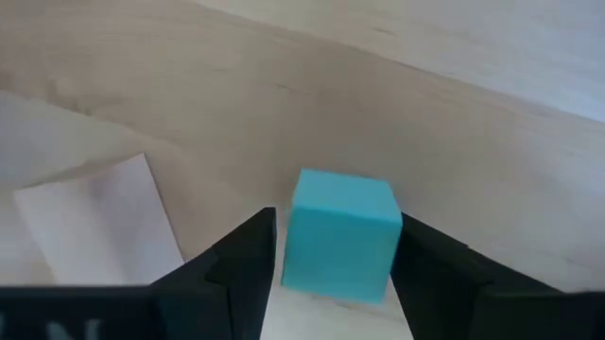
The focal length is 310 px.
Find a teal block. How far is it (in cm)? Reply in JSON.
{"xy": [338, 233], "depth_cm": 8.5}
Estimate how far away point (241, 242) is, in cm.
7.5
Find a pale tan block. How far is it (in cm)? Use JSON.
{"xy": [94, 222], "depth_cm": 10.0}
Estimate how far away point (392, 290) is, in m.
0.128
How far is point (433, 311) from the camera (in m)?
0.072
